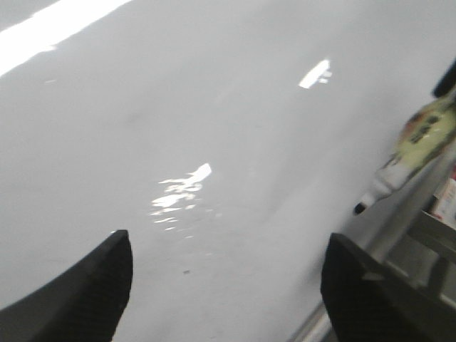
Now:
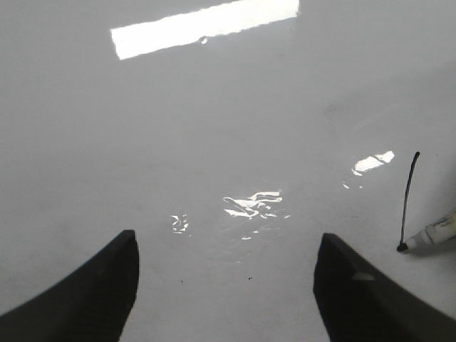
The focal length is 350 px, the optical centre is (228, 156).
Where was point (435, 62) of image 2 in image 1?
[230, 31]
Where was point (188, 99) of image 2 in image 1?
out of view
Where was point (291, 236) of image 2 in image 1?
hidden
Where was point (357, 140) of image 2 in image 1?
[171, 141]
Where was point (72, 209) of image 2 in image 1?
out of view
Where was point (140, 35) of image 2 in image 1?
out of view
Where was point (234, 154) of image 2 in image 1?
[26, 209]
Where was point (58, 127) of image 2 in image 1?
out of view
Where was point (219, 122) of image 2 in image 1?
out of view
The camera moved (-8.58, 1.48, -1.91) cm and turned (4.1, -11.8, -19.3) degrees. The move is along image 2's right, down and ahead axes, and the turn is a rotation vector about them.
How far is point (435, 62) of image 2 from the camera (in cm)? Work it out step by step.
In image 1: (230, 31)
Lens distortion: small
With the camera's turn undone = (230, 31) rotated by (-4.1, 11.8, 19.3) degrees = (339, 74)
Disparity in x = 339 - 435 = -96 px
Pixels from centre = 339 - 228 = 111 px
Depth = (focal length · move right - pixels from centre · move ahead) / disparity = (350 · (-8.58) - 111 · (-1.91)) / (-96) = (-3003 - (-212.01)) / (-96) = -2790.99 / (-96) = 29.1 cm
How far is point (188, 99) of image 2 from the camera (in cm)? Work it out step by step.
In image 1: out of view, so can't triangulate
Depth ≈ 24.6 cm
